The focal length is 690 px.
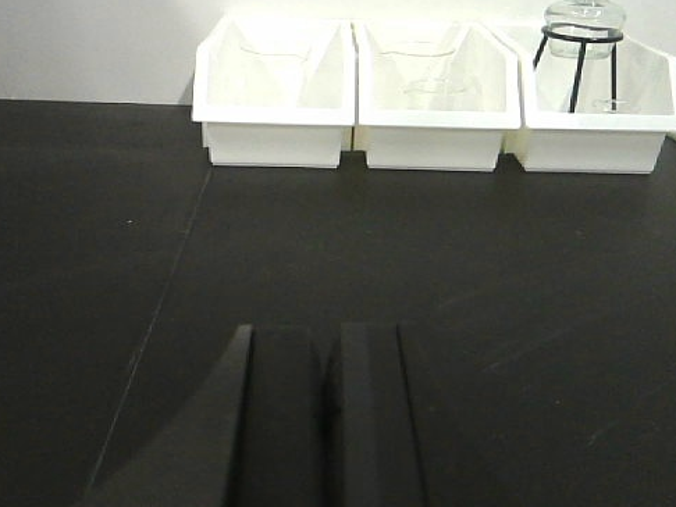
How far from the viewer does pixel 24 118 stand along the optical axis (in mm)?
782

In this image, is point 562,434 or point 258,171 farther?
point 258,171

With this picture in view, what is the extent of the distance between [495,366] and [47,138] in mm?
544

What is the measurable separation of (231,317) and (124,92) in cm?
51.3

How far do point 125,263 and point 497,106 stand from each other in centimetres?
38.9

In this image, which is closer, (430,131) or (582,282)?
(582,282)

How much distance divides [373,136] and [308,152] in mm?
66

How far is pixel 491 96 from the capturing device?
2.297ft

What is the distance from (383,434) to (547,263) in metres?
0.466

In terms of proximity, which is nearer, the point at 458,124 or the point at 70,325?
the point at 70,325

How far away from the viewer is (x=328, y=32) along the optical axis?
2.587 ft

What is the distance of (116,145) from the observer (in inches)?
28.26

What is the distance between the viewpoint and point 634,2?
81.3 cm

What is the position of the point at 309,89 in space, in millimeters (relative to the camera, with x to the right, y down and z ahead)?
(-32, -183, 757)

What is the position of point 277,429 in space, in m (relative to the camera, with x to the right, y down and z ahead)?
(-0.008, 0.023, 0.091)

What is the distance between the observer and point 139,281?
482mm

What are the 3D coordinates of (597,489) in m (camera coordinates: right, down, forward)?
(0.121, 0.110, 0.337)

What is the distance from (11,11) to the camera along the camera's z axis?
798mm

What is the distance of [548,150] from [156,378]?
1.492 feet

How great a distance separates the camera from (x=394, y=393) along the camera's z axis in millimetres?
96

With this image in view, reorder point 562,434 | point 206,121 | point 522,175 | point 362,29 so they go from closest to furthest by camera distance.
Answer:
point 562,434 < point 206,121 < point 522,175 < point 362,29

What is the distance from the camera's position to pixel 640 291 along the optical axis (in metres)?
0.497

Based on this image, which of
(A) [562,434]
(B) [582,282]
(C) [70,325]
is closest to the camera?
(A) [562,434]
